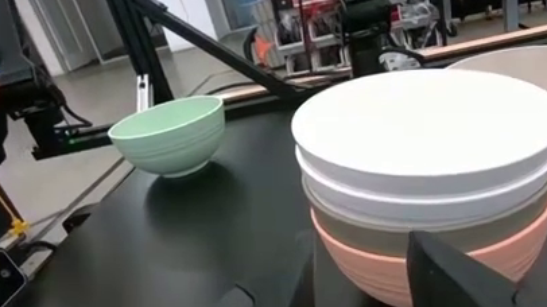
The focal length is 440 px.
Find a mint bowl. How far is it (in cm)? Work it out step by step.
Location: (166, 132)
Edges: (123, 154), (225, 124)
Size in the image = sqrt((225 - 123)**2 + (154 - 124)**2) = 106 px
Actual size ~ 12.8 cm
Depth = focal length * actual size / size in the image = 440 * 12.8 / 106 = 53.1 cm
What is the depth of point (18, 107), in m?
0.76
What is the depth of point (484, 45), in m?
0.74
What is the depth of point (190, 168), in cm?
55.9
